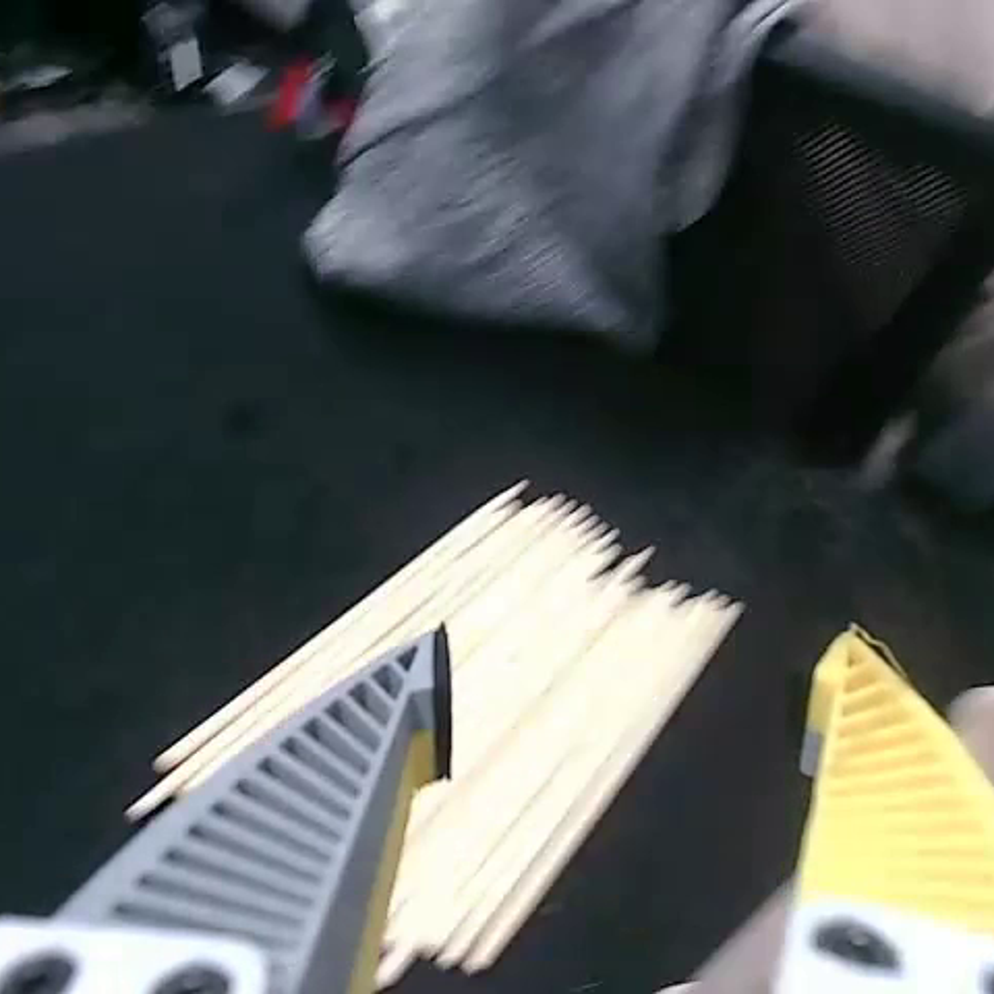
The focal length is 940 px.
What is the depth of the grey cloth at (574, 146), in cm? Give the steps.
Actual span: about 19.8 cm
Opposite edges: (373, 69), (711, 199)
Span in pixels = sqrt((711 - 373)^2 + (199 - 69)^2) = 362 px
Depth = focal length * actual span / span in pixels = 940 * 19.8 / 362 = 51.4 cm
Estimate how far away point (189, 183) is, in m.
0.534
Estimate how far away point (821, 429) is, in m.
0.598
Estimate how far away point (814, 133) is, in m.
0.487
